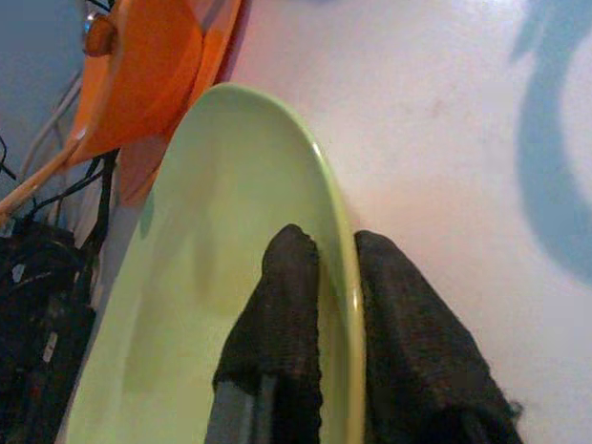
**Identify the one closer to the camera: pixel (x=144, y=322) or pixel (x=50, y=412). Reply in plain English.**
Pixel (x=144, y=322) is in front.

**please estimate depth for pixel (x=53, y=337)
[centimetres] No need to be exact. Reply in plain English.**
Roughly 33 cm from the viewpoint.

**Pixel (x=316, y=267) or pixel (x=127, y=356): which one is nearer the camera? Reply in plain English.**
Pixel (x=316, y=267) is closer to the camera.

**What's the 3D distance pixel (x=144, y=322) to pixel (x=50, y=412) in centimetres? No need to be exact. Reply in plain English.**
I get 20 cm.

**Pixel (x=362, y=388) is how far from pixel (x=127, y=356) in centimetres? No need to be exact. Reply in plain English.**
They're about 19 cm apart.

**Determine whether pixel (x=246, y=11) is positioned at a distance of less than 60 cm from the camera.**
Yes.

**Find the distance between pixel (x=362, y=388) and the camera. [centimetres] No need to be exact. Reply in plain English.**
I'd estimate 7 cm.

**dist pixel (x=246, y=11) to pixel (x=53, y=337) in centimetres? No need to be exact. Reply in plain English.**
About 30 cm.

